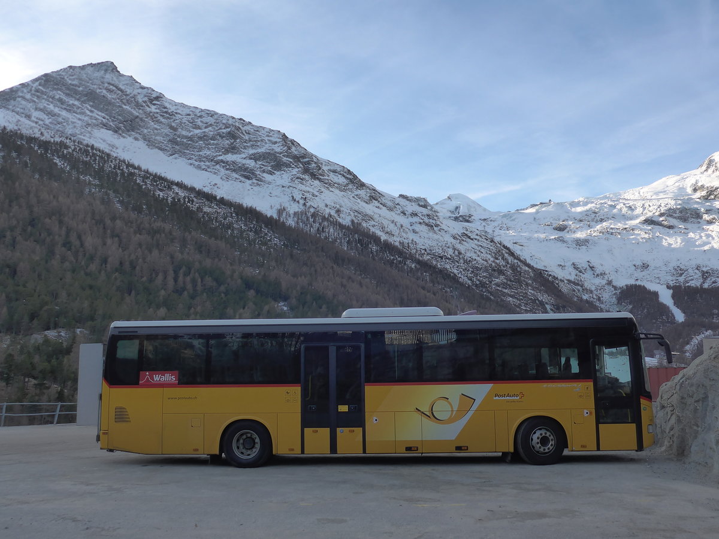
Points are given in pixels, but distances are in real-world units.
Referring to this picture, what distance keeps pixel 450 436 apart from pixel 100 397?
757cm

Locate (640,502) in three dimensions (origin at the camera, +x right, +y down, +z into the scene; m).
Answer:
(4.16, 3.46, 9.51)

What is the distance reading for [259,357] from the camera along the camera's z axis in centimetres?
1376

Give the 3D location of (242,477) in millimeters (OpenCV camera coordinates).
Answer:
(-2224, 3953, 12180)

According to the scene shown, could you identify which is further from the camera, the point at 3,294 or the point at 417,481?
the point at 3,294

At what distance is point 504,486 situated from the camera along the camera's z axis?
35.9ft

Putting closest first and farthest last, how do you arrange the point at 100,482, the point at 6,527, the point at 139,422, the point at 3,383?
the point at 6,527 → the point at 100,482 → the point at 139,422 → the point at 3,383

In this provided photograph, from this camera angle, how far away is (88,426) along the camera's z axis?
28.5m

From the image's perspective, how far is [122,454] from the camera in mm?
16656

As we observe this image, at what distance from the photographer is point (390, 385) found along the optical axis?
13.7m

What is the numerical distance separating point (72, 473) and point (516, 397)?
9137 millimetres

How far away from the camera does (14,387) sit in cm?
3647

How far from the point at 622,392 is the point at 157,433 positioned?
32.6 feet

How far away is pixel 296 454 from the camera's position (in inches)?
632

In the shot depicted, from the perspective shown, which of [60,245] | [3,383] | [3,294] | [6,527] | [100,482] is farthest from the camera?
[60,245]

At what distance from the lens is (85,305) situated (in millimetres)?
64750

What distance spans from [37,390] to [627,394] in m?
34.1

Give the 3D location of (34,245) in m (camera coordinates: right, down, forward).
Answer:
(-39.26, -2.86, 77.50)

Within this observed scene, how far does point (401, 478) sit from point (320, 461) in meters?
3.31

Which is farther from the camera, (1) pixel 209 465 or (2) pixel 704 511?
(1) pixel 209 465

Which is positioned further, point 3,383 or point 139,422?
point 3,383

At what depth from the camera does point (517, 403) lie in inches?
534

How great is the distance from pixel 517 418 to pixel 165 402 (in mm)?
7470
